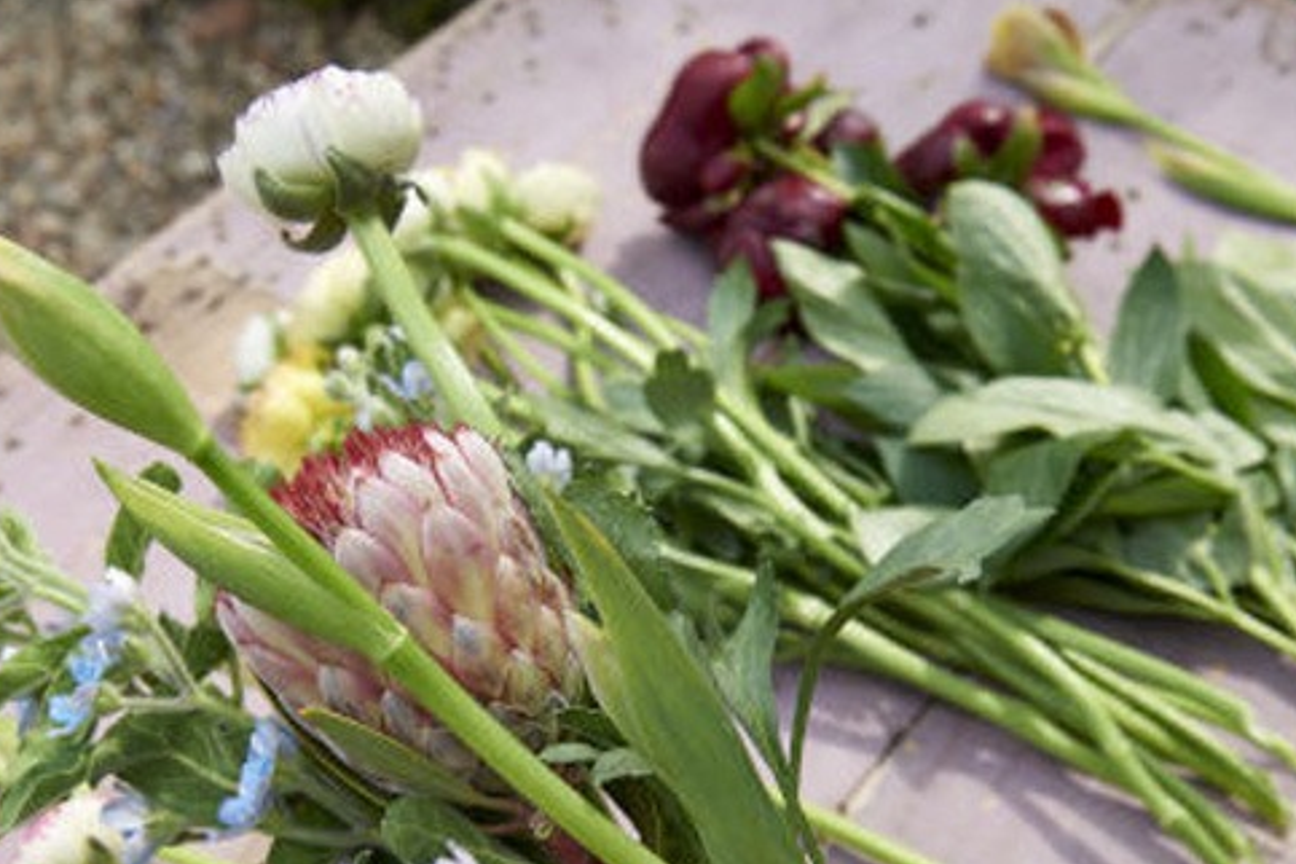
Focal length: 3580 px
1. distance from camera to the green leaf at (704, 779)?
A. 0.751 metres B. 0.405 metres
A. 0.751 metres
2. What's the actual width across the pink protea flower at (427, 583)?
A. 0.047 metres B. 0.073 metres C. 0.114 metres D. 0.176 metres
B. 0.073 metres
3. How much distance separates the camera from the pink protea flower at (427, 583)?
A. 0.127 metres B. 0.409 metres C. 0.735 metres D. 0.228 metres
C. 0.735 metres
